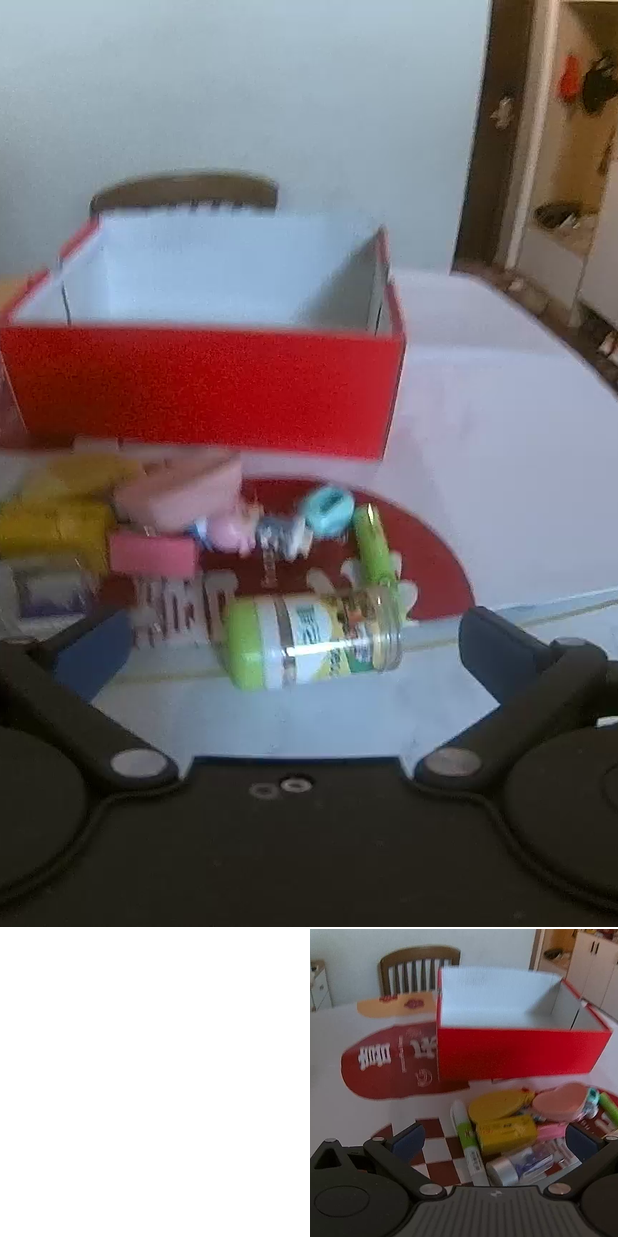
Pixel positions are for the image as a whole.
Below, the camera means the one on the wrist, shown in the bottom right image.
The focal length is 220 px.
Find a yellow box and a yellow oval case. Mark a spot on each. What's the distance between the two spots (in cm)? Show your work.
Yellow box: pixel (507, 1133), depth ≈ 24.8 cm
Yellow oval case: pixel (494, 1107), depth ≈ 27.8 cm
Difference in the image plane ≈ 3.0 cm
Depth difference = 27.8 - 24.8 = 3.0 cm
Straight-line distance = sqrt(difference in the image plane^2 + depth difference^2) = sqrt(3.0^2 + 3.0^2) = 4.2 cm
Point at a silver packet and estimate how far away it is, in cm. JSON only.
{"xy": [518, 1165], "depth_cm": 23.0}
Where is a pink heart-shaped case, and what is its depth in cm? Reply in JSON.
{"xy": [558, 1102], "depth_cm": 26.6}
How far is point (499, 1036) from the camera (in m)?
0.281
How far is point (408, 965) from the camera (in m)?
1.043
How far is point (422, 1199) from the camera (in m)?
0.055
